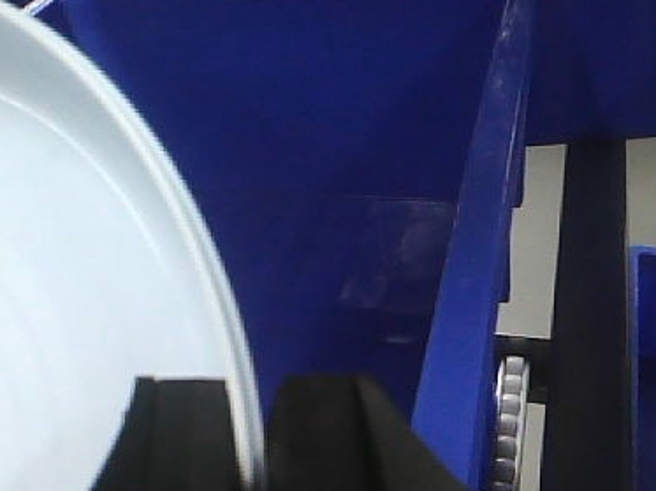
[request] distance from camera to the point at [78, 435], in inches? Answer in a sentence.
[reply] Along the camera's viewing axis, the point at [78, 435] is 5.9 inches out.
[request] At what distance from the camera does the point at [607, 275] appear, in inches? Answer in a sentence.
[reply] The range from the camera to the point at [607, 275] is 21.6 inches.
[request] Are the camera and the point at [554, 23] separated by more than 34 inches? Yes or no?
[reply] no
[request] The point at [14, 51] or the point at [561, 488]: which one is nearer the camera? Answer in a sentence.
[reply] Of the point at [14, 51] and the point at [561, 488], the camera is closer to the point at [14, 51].
[request] The point at [308, 197] closer than 53 inches to the lens? Yes or no?
[reply] yes
[request] From where this photo was taken, how far away is the point at [563, 222], in inches? Answer in a sentence.
[reply] Seen from the camera, the point at [563, 222] lies at a depth of 23.6 inches.
